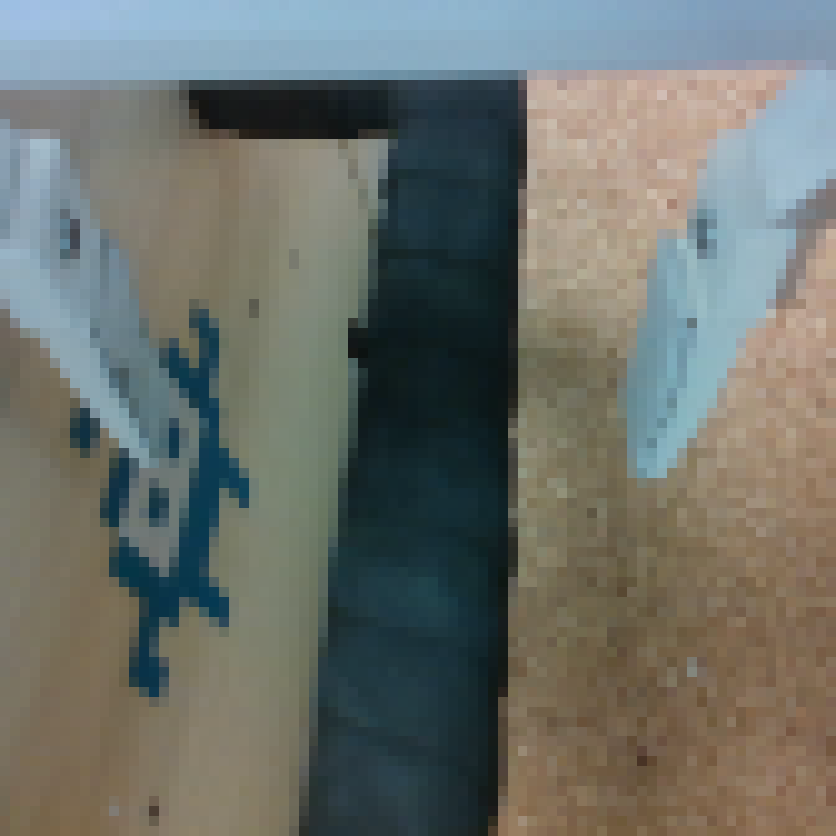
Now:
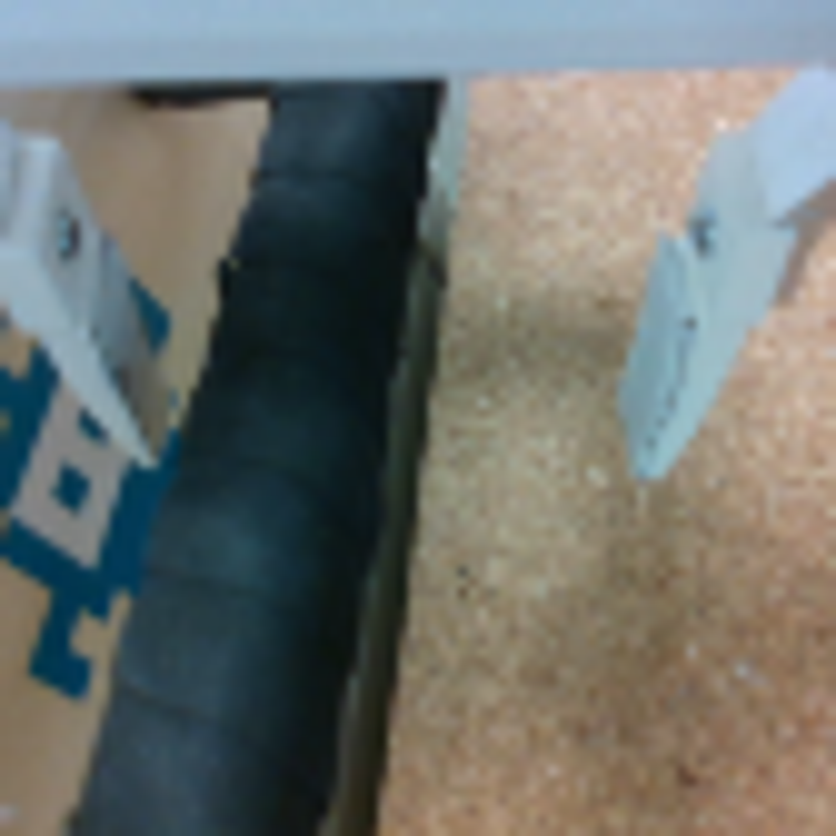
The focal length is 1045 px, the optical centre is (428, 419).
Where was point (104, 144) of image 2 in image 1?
[178, 173]
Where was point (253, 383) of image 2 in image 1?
[419, 452]
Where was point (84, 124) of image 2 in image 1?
[166, 155]
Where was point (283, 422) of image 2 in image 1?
[451, 491]
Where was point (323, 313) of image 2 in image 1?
[470, 391]
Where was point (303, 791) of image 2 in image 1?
[489, 805]
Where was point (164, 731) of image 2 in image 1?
[388, 758]
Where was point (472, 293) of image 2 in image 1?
hidden
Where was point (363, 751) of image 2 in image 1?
hidden
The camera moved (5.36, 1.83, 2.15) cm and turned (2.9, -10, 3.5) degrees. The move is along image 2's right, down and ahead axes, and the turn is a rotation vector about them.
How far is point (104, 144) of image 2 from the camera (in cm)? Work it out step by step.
In image 1: (178, 173)
Lens distortion: small
Corrected for the turn = (178, 173) rotated by (-2.9, 10, -3.5) degrees = (354, 244)
Disparity in x = 354 - 104 = 250 px
Pixels from centre = 354 - 428 = -74 px
Depth = (focal length * move right - pixels from centre * move ahead) / disparity = (1045 * 5.36 - (-74) * 2.15) / 250 = (5601.2 - (-159.1)) / 250 = 5760.3 / 250 = 23.0 cm
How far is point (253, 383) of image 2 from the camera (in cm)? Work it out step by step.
In image 1: (419, 452)
Lens distortion: small
Corrected for the turn = (419, 452) rotated by (-2.9, 10, -3.5) degrees = (607, 501)
Disparity in x = 607 - 253 = 354 px
Pixels from centre = 607 - 428 = 179 px
Depth = (focal length * move right - pixels from centre * move ahead) / disparity = (1045 * 5.36 - 179 * 2.15) / 354 = (5601.2 - 384.85) / 354 = 5216.35 / 354 = 14.7 cm
